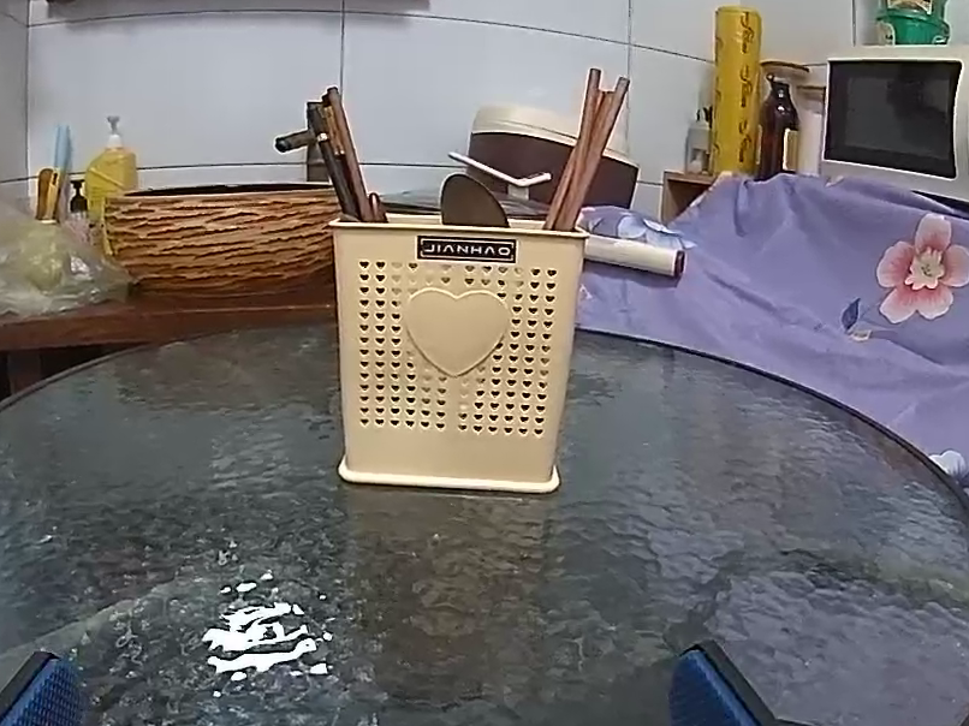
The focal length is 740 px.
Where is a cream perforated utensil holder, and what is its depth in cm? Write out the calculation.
Pixel: (455, 353)
Endpoints: (444, 486), (458, 228)
Size in the image = sqrt((458 - 444)**2 + (486 - 228)**2) = 258 px
Physical size ~ 15.4 cm
Depth = focal length * physical size / size in the image = 740 * 15.4 / 258 = 44.2 cm
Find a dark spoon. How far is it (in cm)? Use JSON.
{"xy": [475, 201], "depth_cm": 41.7}
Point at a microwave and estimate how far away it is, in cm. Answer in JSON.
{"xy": [926, 125], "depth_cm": 82.3}
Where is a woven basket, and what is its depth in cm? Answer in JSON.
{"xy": [221, 232], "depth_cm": 92.4}
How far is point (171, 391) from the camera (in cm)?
62.5
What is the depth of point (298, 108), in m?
1.276
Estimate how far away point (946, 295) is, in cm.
73.5
